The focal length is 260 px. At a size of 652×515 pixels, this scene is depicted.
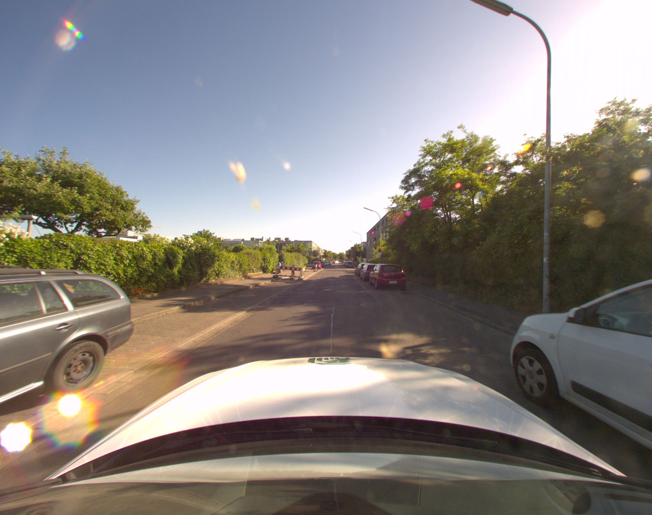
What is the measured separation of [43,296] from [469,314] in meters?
9.17

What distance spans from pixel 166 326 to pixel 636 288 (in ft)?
25.1

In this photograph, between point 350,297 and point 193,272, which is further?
point 193,272

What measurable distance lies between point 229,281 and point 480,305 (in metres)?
13.5

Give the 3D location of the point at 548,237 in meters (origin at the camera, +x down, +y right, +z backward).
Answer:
(-0.66, 7.66, -8.89)

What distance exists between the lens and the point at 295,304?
31.7 ft

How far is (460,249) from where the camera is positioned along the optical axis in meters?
15.5

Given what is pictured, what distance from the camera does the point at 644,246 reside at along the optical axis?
557cm

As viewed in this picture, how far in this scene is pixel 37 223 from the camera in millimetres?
8630

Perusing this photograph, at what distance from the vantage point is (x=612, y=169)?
577 centimetres

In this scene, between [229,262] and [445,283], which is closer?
[445,283]

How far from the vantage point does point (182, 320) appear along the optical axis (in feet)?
22.4

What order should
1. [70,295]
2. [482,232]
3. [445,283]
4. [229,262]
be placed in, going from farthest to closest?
[229,262], [445,283], [482,232], [70,295]

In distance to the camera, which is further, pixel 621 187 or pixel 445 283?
pixel 445 283

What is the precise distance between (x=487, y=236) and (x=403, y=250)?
11161 mm

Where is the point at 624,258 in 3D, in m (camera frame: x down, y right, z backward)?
(0.02, 6.40, -5.54)

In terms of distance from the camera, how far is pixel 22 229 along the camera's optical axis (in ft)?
17.8

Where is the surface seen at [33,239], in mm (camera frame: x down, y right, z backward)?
(-390, -6457, -5673)

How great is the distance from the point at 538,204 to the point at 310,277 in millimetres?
18660

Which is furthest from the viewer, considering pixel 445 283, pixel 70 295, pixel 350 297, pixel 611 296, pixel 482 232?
pixel 445 283

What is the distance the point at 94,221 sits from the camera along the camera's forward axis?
1058cm

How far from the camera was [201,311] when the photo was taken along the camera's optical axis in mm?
8026

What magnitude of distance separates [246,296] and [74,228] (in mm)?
6659
